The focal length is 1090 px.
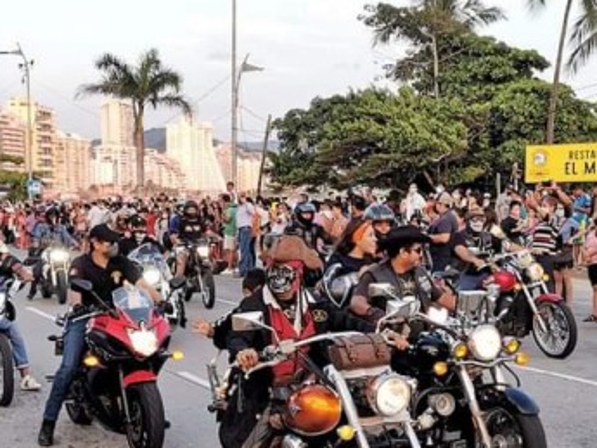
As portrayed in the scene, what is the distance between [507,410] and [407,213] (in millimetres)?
16741

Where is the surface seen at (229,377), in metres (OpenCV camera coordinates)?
(-0.38, 0.85, 5.93)

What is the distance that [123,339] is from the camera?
7401 mm

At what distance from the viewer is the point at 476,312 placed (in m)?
11.5

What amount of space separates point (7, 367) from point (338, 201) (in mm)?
12939

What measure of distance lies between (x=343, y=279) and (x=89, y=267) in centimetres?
224

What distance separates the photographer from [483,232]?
14218 mm

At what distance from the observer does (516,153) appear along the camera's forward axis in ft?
150

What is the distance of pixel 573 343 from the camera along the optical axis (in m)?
11.7

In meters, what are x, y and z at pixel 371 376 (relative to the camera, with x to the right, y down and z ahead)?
(0.32, 0.68, 4.79)

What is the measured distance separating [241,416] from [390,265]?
177 cm

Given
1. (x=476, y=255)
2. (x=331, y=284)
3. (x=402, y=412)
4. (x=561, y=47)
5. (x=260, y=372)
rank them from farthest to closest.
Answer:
(x=561, y=47) > (x=476, y=255) > (x=331, y=284) > (x=260, y=372) > (x=402, y=412)

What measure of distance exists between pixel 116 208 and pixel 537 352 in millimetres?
12374

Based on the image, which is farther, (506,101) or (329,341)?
(506,101)

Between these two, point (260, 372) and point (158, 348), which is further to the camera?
point (158, 348)

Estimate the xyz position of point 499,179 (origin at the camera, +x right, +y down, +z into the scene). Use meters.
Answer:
(8.16, -1.80, 44.58)

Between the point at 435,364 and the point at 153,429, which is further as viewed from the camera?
the point at 153,429

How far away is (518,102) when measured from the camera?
4648cm

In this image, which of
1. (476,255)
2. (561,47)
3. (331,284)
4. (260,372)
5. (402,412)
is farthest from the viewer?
(561,47)

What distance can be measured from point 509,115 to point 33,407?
3950 centimetres

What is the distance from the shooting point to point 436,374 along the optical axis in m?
6.06

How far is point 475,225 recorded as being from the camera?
15339 mm

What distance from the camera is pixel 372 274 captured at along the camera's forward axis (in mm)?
7062
